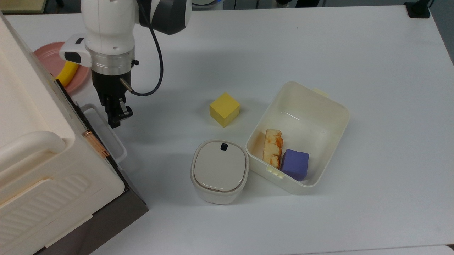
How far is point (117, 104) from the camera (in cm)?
64.8
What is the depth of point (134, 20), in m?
0.55
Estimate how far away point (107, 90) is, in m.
0.62
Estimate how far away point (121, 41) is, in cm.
54.7
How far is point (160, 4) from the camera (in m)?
0.57
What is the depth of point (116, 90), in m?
0.63
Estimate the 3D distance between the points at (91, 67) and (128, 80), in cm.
7.5
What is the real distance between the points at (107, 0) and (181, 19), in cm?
14.4
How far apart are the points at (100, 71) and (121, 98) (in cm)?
8.5
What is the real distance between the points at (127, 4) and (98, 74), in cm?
16.1
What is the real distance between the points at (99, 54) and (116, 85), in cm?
8.0
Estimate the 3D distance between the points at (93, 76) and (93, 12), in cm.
15.4
